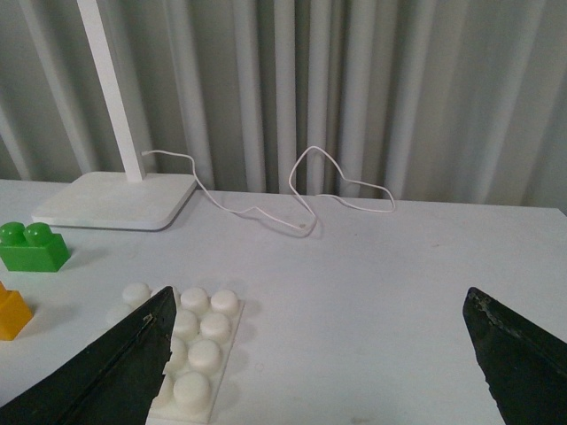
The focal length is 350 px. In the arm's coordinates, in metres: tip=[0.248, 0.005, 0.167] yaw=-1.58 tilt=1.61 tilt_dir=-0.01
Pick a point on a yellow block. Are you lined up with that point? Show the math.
Yellow block: at (11, 312)
Going straight down, the gripper lands: below the picture
Error right in the picture: about -0.279 m
Error up in the picture: about 0.177 m
Picture right, in the arm's axes = (cos(yaw), sin(yaw)) = (cos(-1.58), sin(-1.58)) = (-0.009, -1.000)
Picture up, in the arm's axes = (-sin(yaw), cos(yaw)) = (1.000, -0.009)
Move = error right * picture right + error up * picture up = -0.279 * (-0.009, -1.000) + 0.177 * (1.000, -0.009) = (0.180, 0.277) m
New position = tip + move = (0.248, 0.005) + (0.180, 0.277) = (0.428, 0.282) m
Length of the move = sqrt(0.180^2 + 0.277^2) = 0.330 m
Lined up (within 0.02 m)? 0.330 >= 0.02, so no
